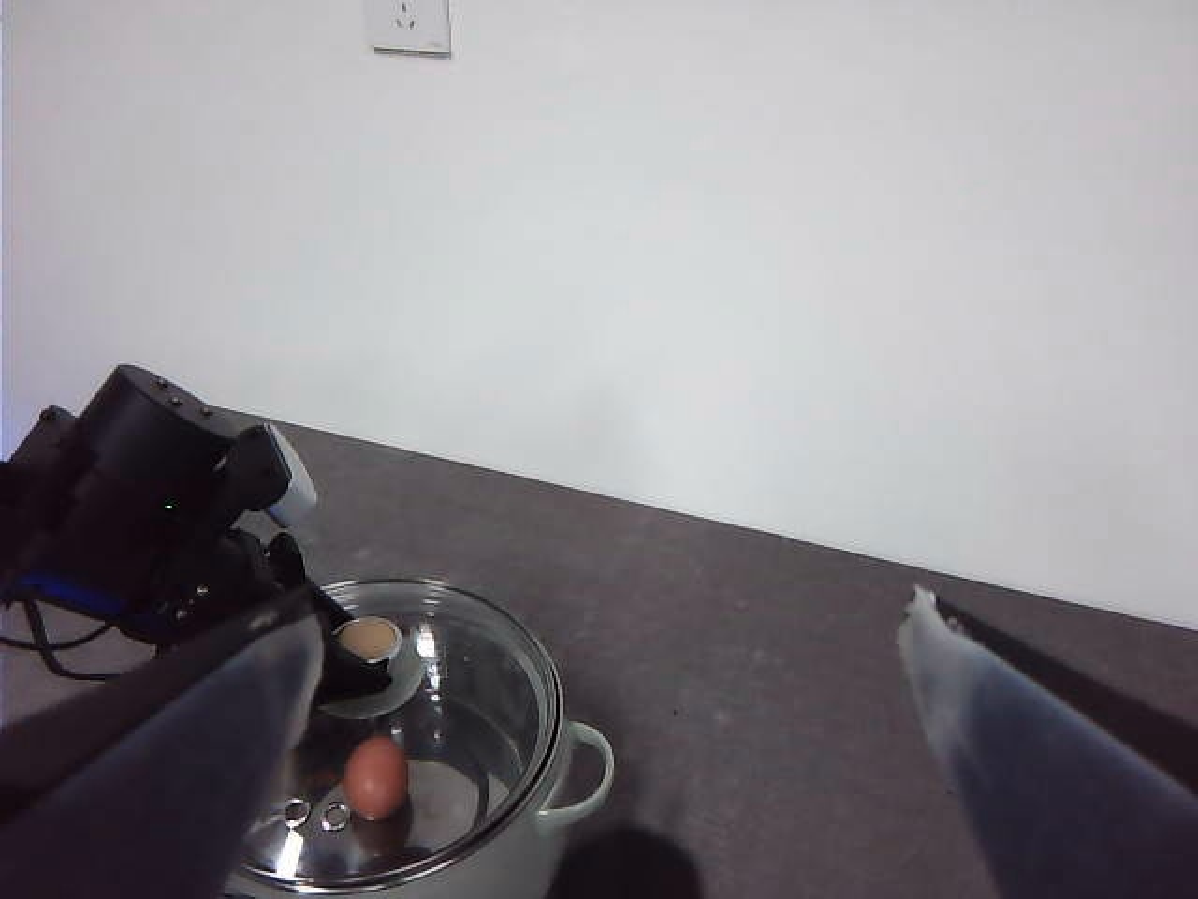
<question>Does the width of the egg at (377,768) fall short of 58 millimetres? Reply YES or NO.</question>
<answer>YES</answer>
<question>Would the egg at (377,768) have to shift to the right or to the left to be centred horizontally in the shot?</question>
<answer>right</answer>
